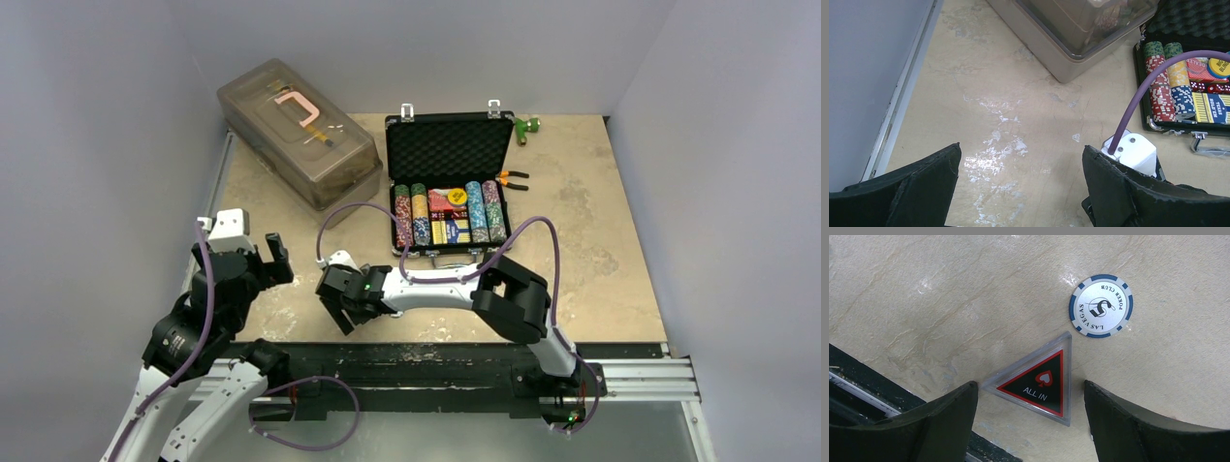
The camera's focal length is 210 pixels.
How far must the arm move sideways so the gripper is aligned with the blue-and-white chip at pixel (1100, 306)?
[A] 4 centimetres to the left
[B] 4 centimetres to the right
[B] 4 centimetres to the right
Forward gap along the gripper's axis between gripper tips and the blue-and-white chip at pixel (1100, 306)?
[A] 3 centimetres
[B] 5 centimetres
[A] 3 centimetres
